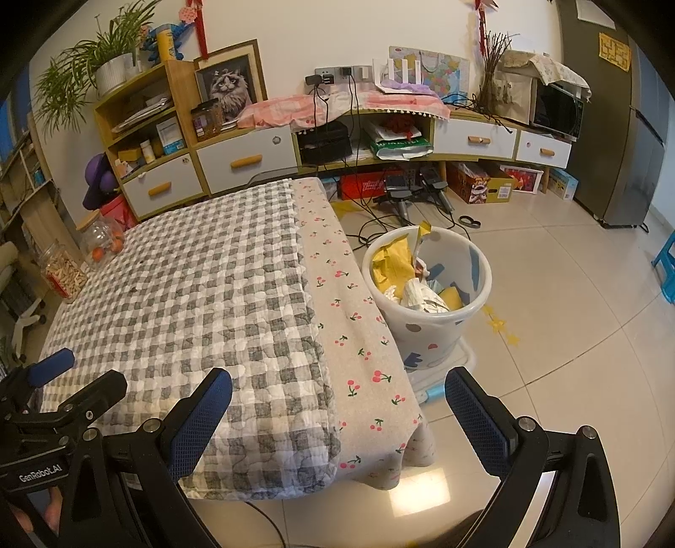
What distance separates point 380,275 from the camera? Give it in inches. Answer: About 14.3 inches.
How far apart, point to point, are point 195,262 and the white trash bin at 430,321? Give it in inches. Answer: About 14.9 inches.
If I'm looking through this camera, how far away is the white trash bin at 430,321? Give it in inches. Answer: About 11.5 inches.
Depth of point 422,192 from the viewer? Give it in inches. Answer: About 39.2 inches.
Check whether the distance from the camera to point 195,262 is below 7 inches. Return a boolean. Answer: False
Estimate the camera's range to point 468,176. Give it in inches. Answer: About 37.8 inches.
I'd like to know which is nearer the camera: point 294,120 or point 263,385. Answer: Point 263,385.
